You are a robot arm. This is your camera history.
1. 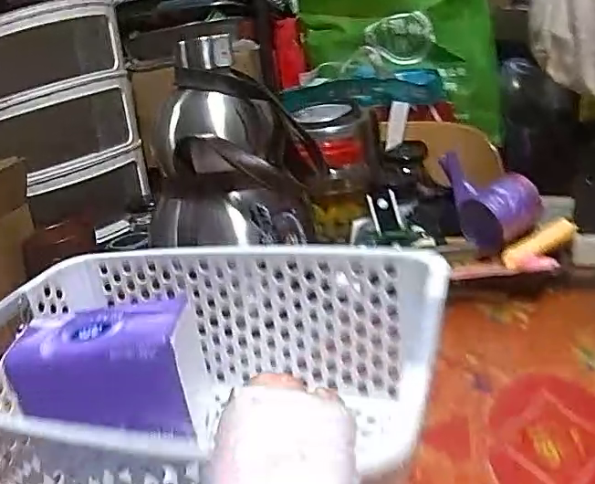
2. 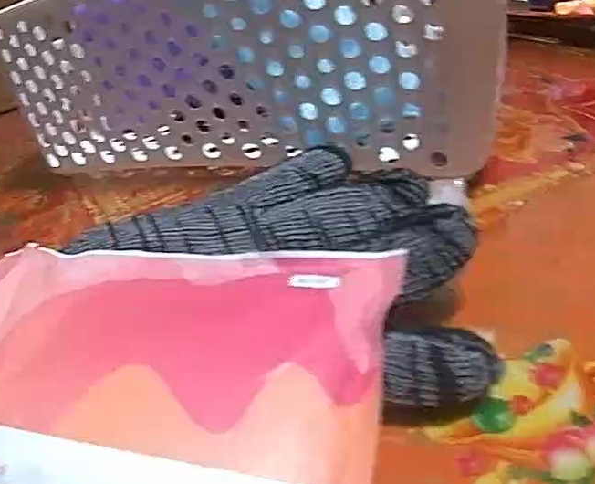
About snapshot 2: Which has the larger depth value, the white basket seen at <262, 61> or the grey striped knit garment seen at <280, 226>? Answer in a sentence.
The white basket lies farther out.
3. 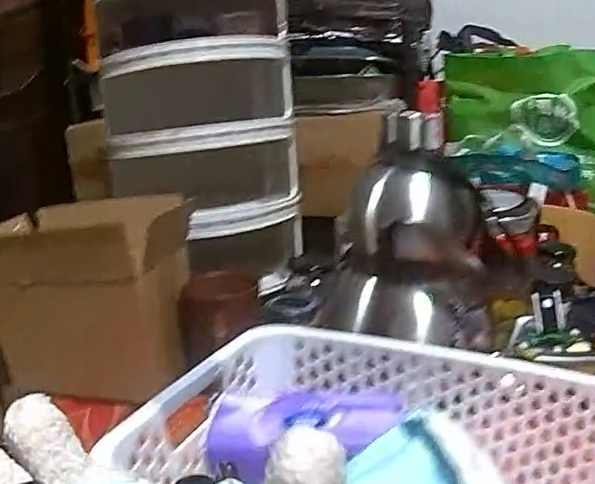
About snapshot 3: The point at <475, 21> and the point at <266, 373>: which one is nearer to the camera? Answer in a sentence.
The point at <266, 373> is in front.
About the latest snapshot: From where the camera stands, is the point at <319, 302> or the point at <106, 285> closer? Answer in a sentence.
The point at <106, 285> is closer to the camera.
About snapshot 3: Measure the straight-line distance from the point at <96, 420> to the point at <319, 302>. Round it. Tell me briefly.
About 27 centimetres, straight-line.
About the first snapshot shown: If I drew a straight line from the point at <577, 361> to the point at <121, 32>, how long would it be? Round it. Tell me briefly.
About 94 centimetres apart.
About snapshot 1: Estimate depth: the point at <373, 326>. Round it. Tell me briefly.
Somewhere near 37 centimetres.
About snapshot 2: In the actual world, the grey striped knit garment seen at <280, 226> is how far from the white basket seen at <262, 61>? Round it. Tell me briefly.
Approximately 8 centimetres.
